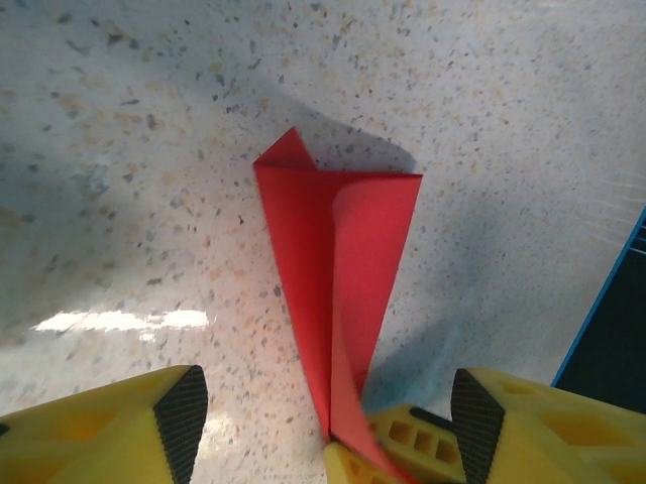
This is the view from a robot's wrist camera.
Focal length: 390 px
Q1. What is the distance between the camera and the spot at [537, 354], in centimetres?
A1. 45.1 centimetres

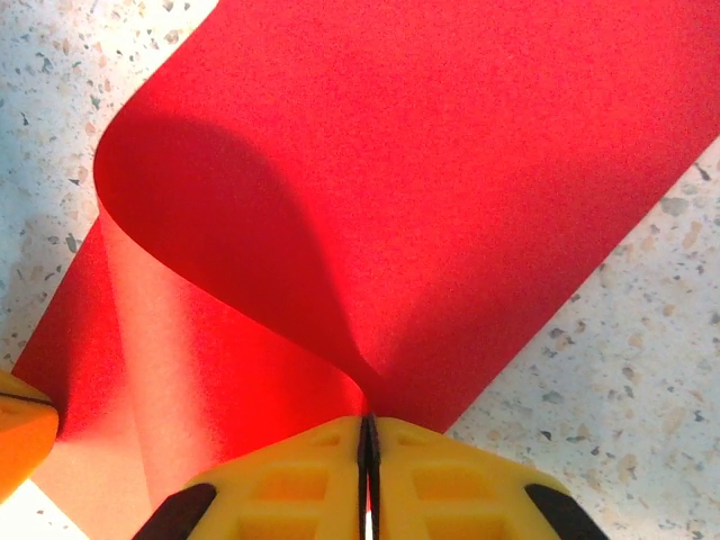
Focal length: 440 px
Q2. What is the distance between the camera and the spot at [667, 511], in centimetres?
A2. 8.7 centimetres

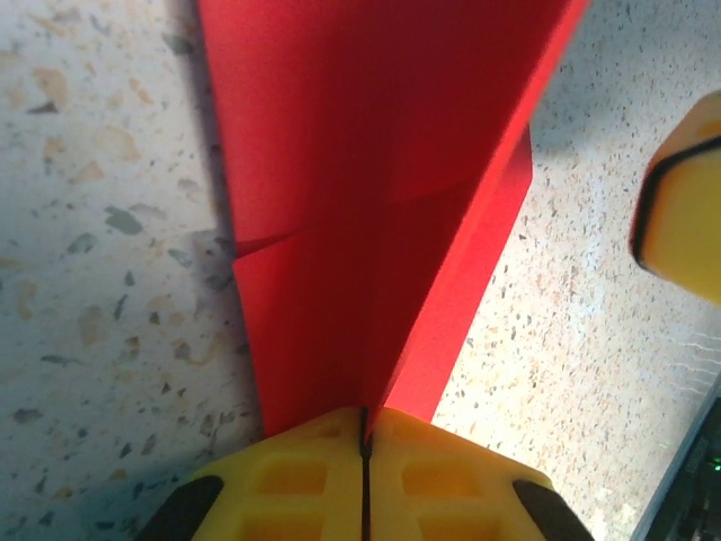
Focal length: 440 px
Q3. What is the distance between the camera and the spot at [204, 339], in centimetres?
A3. 7.1 centimetres

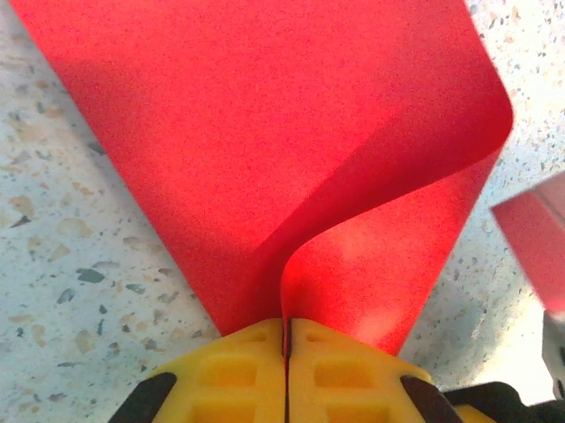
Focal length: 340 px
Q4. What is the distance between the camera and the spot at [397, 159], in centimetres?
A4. 9.7 centimetres

